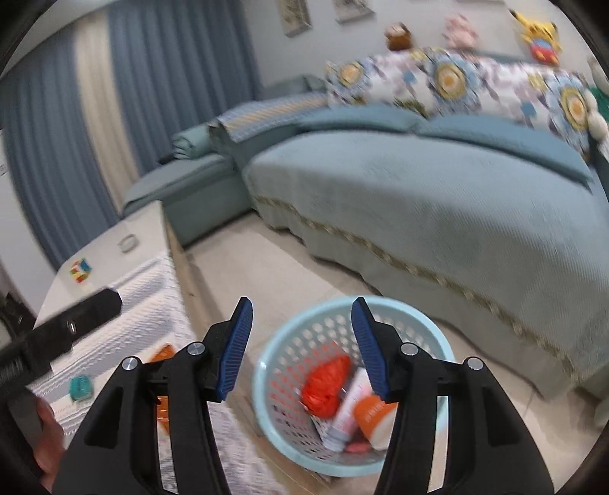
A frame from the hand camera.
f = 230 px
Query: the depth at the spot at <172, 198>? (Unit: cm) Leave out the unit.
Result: 110.7
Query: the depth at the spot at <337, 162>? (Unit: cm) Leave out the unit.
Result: 68.3
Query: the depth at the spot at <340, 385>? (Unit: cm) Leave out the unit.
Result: 39.3
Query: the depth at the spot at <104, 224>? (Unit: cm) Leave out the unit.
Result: 161.4
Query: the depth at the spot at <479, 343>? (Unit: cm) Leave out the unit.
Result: 47.9
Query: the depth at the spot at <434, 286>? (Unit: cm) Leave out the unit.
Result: 53.9
